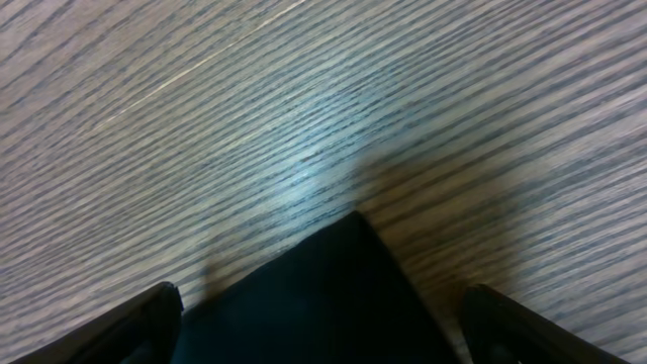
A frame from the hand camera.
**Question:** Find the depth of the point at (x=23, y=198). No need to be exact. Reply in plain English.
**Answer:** The point at (x=23, y=198) lies at roughly 5 in from the camera.

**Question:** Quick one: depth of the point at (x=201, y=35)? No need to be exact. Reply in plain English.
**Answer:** The range from the camera to the point at (x=201, y=35) is 5 in.

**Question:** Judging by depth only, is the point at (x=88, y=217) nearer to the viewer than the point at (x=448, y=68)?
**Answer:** No

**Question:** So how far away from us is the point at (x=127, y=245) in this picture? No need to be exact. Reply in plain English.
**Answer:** The image puts the point at (x=127, y=245) at a depth of 5 in.

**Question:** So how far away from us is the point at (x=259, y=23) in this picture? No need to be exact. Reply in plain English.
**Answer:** The point at (x=259, y=23) sits 4 in from the camera.

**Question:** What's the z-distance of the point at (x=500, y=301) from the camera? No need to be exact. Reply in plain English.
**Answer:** Looking through the camera, the point at (x=500, y=301) is about 3 in away.

